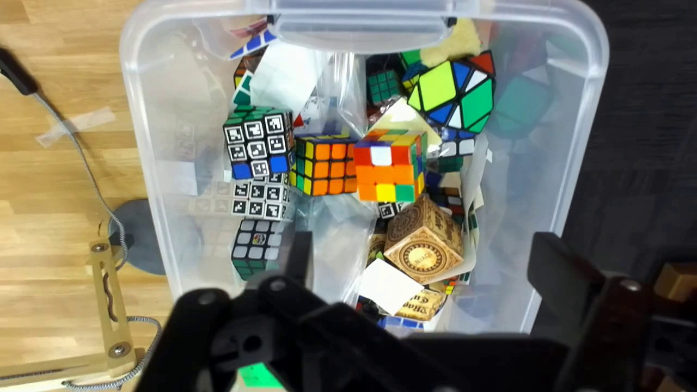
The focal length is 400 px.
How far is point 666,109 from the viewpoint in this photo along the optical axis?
1.29 m

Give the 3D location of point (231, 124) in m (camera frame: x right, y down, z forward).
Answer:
(-0.105, -0.065, 0.357)

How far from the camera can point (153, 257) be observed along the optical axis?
67.0cm

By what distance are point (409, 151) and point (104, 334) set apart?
0.40 metres

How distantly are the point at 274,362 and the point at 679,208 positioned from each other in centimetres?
182.1

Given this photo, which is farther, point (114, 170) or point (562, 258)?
point (114, 170)

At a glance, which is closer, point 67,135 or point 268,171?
point 268,171

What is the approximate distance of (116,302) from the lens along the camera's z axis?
0.51m

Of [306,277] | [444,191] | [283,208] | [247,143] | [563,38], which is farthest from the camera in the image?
[444,191]

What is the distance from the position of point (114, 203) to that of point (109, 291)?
158mm

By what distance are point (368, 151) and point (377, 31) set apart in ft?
0.48

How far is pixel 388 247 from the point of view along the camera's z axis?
16.37 inches

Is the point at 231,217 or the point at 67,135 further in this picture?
the point at 67,135

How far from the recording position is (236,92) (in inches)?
15.74

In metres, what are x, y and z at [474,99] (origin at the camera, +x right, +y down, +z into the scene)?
(0.113, -0.088, 0.358)

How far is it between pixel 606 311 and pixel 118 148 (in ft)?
2.04

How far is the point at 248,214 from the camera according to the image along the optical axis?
0.43 metres

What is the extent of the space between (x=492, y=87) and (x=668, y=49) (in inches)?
48.32

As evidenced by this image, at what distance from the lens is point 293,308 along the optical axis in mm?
105

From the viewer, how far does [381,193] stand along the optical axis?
385 millimetres

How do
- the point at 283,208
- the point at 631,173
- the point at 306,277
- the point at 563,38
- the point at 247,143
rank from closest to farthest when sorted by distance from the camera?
the point at 306,277 → the point at 563,38 → the point at 247,143 → the point at 283,208 → the point at 631,173

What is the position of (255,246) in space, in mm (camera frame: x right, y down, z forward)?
(-102, 53, 437)

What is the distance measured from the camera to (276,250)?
1.406ft
